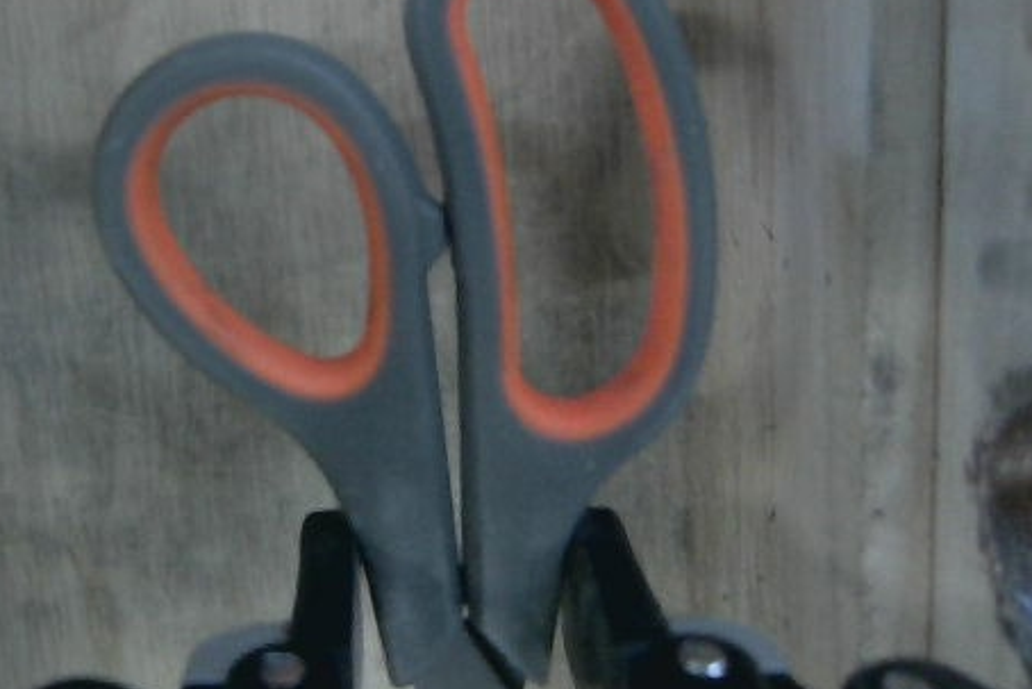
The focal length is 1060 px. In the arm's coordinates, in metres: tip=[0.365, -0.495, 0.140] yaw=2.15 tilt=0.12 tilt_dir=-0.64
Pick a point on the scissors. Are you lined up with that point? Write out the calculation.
Scissors: at (464, 610)
Spot straight below the gripper: (460, 572)
Gap right in the image ≈ 0.002 m
Gap up in the image ≈ 0.003 m
Image right, in the arm's axes = (cos(yaw), sin(yaw)) = (cos(2.15), sin(2.15)) = (-0.547, 0.837)
Image up, in the arm's axes = (-sin(yaw), cos(yaw)) = (-0.837, -0.547)
Move = gap right × image right + gap up × image up = 0.002 × (-0.547, 0.837) + 0.003 × (-0.837, -0.547) = (-0.004, 0.000) m
Target = tip + move = (0.365, -0.495) + (-0.004, 0.000) = (0.361, -0.495) m
Distance to move = √((-0.004)² + 0.000²) = 0.004 m
Lined up (within 0.02 m)? 0.004 < 0.02, so yes
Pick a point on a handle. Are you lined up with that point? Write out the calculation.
Handle: at (364, 414)
Spot straight below the gripper: (460, 572)
Gap right in the image ≈ -0.011 m
Gap up in the image ≈ 0.033 m
Image right, in the arm's axes = (cos(yaw), sin(yaw)) = (cos(2.15), sin(2.15)) = (-0.547, 0.837)
Image up, in the arm's axes = (-sin(yaw), cos(yaw)) = (-0.837, -0.547)
Move = gap right × image right + gap up × image up = -0.011 × (-0.547, 0.837) + 0.033 × (-0.837, -0.547) = (-0.022, -0.027) m
Target = tip + move = (0.365, -0.495) + (-0.022, -0.027) = (0.343, -0.522) m
Distance to move = √((-0.022)² + (-0.027)²) = 0.035 m
Lined up (within 0.02 m)? 0.035 ≥ 0.02, so no
